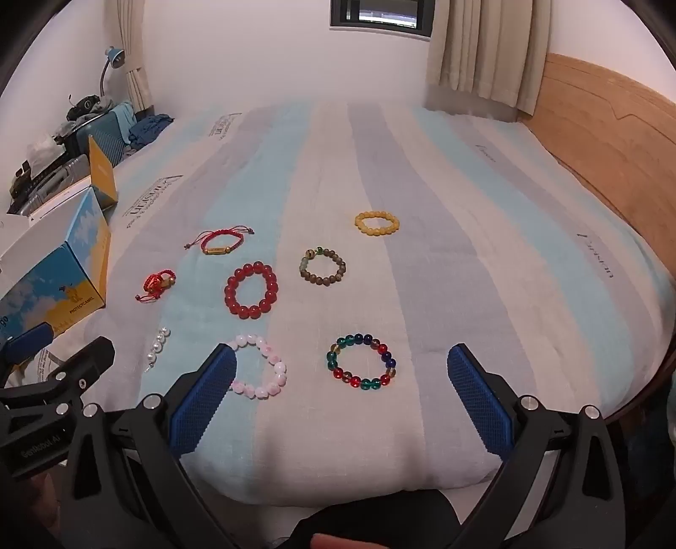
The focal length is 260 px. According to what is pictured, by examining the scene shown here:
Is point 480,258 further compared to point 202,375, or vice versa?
point 480,258

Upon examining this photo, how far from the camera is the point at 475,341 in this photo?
0.259 m

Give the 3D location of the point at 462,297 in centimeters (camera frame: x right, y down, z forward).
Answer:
(14.8, 2.7, 30.3)

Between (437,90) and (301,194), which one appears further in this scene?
(437,90)

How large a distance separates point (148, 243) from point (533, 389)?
59.1 centimetres

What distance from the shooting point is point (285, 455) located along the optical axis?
17.7cm

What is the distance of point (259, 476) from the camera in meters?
0.161

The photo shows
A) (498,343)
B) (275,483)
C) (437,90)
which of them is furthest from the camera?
(437,90)

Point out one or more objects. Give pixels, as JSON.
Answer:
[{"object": "red bead bracelet", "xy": [251, 289]}, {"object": "short pearl string", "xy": [158, 343]}, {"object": "open blue-and-yellow cardboard box", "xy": [58, 287]}]

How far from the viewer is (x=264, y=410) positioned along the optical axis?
20.4 cm

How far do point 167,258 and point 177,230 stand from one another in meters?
0.076

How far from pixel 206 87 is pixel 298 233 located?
117.7cm

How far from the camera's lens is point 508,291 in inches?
12.28

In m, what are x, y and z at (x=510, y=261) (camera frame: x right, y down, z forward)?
(0.263, -0.022, 0.354)

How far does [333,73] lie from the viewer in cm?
93.3

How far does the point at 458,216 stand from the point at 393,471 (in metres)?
0.414

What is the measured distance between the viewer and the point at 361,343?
0.258 m

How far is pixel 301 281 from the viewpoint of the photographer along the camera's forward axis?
0.310 m
